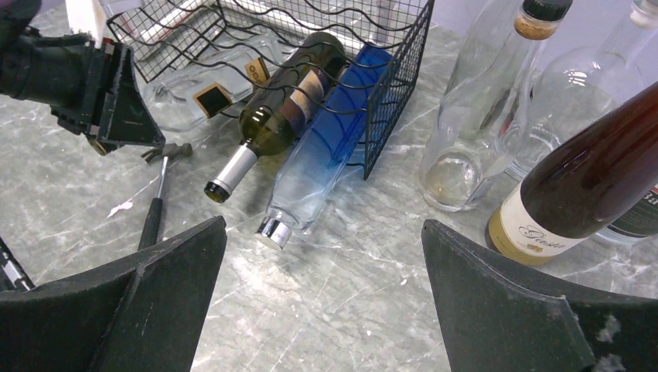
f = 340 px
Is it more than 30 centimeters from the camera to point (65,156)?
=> yes
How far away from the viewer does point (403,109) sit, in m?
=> 0.509 meters
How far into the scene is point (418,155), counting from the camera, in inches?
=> 18.5 inches
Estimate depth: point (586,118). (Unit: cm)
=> 35.2 centimeters
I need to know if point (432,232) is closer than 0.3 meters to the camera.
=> yes
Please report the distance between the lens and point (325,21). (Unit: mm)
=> 621 millimeters
